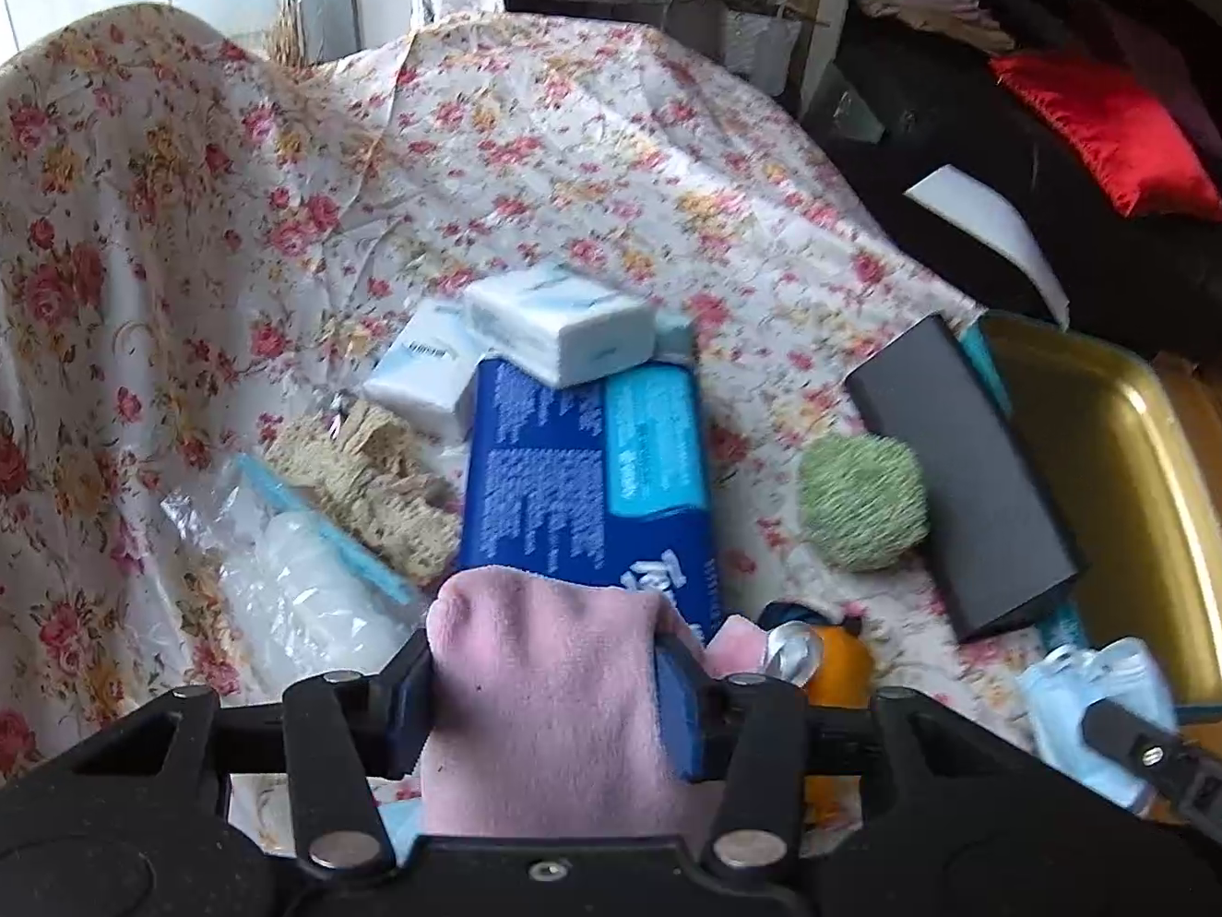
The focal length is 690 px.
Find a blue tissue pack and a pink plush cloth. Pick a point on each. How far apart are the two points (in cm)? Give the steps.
Blue tissue pack: at (587, 482), depth ≈ 24.7 cm
Pink plush cloth: at (541, 744), depth ≈ 11.7 cm
Difference across the image ≈ 5.0 cm
Depth difference = 24.7 - 11.7 = 13.0 cm
Total distance = √(difference across the image² + depth difference²) = √(5.0² + 13.0²) = 13.9 cm
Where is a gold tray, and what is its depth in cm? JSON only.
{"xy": [1095, 420], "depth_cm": 39.0}
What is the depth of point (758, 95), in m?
0.616
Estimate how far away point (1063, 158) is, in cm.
75.6
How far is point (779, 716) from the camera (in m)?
0.088
